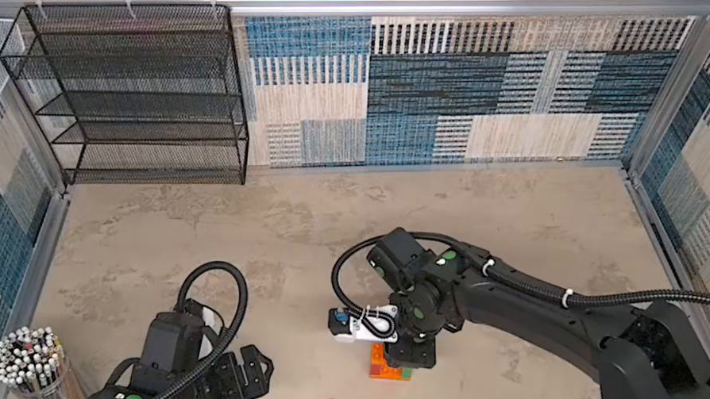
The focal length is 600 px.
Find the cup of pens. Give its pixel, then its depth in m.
(29, 361), 0.765 m
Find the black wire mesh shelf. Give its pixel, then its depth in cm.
(121, 93), 111.9 cm
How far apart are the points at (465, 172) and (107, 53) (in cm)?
72.0
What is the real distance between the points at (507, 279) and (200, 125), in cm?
75.7
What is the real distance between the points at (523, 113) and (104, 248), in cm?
84.9
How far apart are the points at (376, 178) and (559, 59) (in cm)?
40.1
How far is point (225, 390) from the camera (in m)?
0.754
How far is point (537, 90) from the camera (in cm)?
114.2
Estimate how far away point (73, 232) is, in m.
1.142
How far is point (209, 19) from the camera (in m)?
0.955
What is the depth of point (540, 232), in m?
1.136
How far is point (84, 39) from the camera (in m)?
1.034
